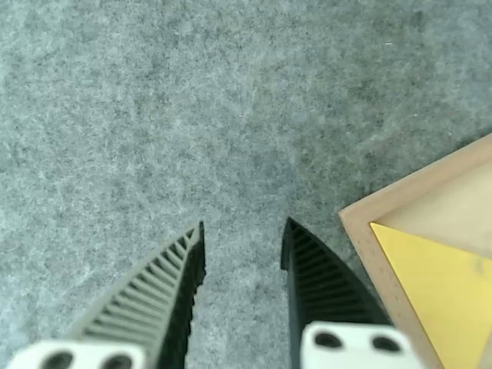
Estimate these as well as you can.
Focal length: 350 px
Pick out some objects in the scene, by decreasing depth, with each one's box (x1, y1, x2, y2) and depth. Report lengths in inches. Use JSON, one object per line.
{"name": "wooden tray", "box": [340, 135, 492, 368], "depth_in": 6.6}
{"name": "yellow triangle piece", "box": [371, 223, 492, 369], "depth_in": 6.4}

